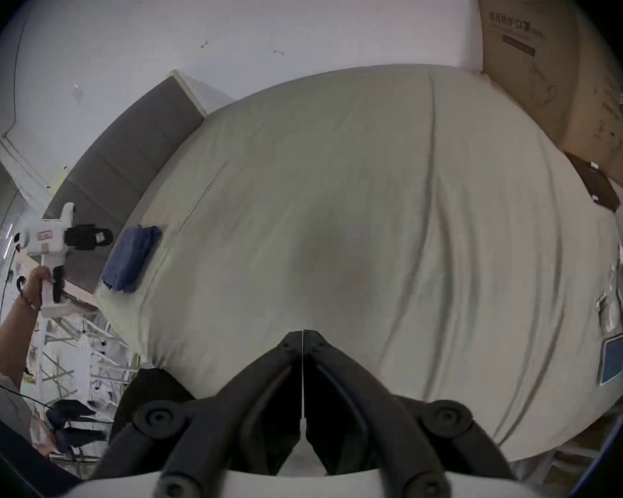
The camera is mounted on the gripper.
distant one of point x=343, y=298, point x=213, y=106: point x=213, y=106
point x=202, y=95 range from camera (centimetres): 87.7
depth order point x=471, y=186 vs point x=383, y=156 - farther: point x=383, y=156
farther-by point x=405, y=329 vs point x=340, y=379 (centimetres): 15.0
